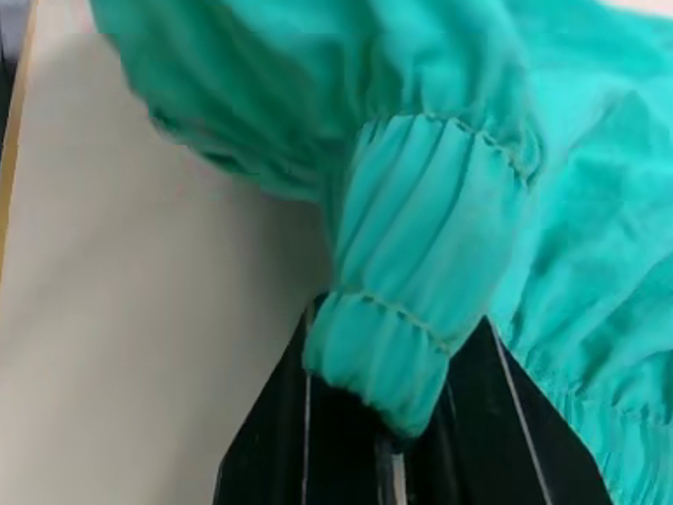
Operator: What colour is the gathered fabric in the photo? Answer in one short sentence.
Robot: The fabric is turquoise green.
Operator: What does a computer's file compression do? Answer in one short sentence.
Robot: It makes files take up less storage space.
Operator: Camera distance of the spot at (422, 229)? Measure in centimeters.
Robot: 6.6 centimetres
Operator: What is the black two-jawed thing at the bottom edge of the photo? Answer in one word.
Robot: Gripper
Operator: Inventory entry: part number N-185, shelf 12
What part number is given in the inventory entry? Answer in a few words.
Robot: Part number N-185
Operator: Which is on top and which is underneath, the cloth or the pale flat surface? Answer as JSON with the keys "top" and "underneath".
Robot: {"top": "cloth", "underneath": "pale flat surface"}
